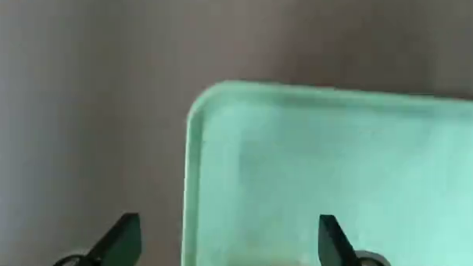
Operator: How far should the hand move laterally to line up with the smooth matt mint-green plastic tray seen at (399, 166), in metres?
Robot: 0.119 meters to the right
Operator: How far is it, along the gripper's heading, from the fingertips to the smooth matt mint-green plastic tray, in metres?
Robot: 0.069 meters
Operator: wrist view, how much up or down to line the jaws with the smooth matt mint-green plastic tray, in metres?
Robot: 0.009 meters up
